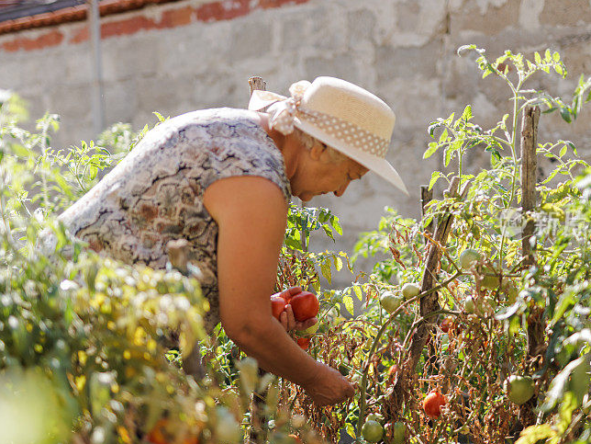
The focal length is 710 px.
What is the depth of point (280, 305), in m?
1.933
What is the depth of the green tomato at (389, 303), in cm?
188.3
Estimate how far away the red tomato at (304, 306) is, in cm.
197.1
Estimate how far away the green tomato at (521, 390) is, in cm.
160.4
